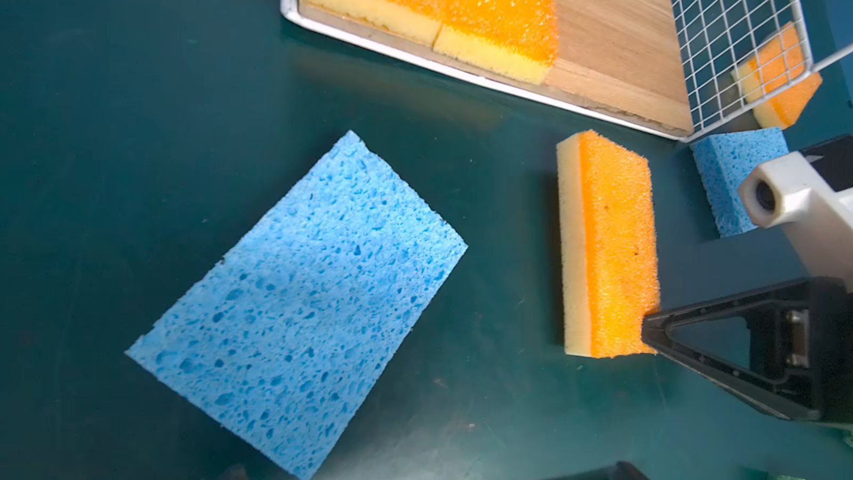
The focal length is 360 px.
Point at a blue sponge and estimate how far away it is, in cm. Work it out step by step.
Pixel: (299, 302)
Edge pixels: (237, 241), (381, 374)
Apparent span = √((381 − 237)² + (374 − 241)²) = 196 px
Real span ≈ 7.5 cm
Depth = focal length × real span / apparent span = 360 × 7.5 / 196 = 13.8 cm
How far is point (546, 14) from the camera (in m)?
0.20
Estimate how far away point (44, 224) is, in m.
0.13
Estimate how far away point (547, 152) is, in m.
0.23
